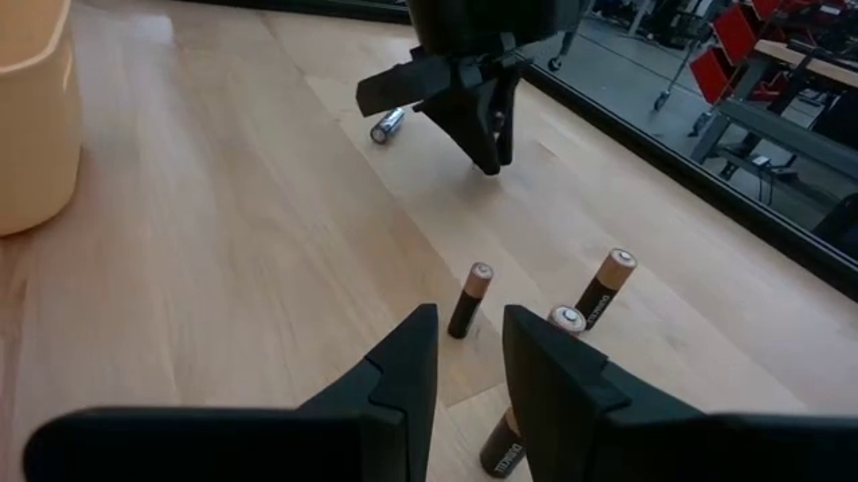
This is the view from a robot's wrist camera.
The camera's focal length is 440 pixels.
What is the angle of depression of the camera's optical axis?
About 38°
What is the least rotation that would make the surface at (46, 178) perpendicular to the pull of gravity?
About 80°
